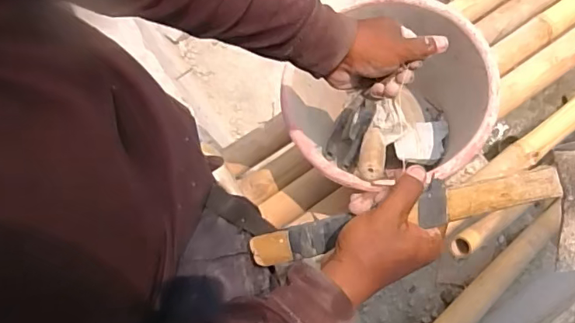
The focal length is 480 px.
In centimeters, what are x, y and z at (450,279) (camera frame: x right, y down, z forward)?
(46.2, 33.7, 131.0)

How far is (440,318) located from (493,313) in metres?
0.35

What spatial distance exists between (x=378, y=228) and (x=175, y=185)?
7.00 inches

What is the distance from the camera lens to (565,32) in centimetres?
80.1

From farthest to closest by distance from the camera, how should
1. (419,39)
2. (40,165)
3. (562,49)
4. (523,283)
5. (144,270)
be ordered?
1. (523,283)
2. (562,49)
3. (419,39)
4. (144,270)
5. (40,165)

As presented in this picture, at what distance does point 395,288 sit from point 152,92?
1096mm

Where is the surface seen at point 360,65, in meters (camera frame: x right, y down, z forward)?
(0.072, -0.093, 0.464)

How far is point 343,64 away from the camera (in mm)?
469

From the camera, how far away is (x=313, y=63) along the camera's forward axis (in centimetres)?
46.4

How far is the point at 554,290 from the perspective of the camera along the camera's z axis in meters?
1.14

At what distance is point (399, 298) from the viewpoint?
4.401 ft

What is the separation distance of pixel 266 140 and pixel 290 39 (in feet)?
1.35

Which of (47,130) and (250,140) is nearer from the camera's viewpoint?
(47,130)

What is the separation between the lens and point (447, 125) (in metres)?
0.77

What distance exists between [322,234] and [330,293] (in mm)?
82

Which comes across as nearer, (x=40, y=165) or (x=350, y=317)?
(x=40, y=165)

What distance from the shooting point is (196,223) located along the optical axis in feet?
1.56

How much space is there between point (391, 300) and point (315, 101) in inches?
32.02

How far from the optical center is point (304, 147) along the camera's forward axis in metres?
0.64

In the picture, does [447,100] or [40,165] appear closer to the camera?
[40,165]

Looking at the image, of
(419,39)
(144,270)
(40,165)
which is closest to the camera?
(40,165)

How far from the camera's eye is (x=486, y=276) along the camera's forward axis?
1.07m

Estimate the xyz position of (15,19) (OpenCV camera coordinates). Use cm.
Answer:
(-12.1, -6.5, 24.5)
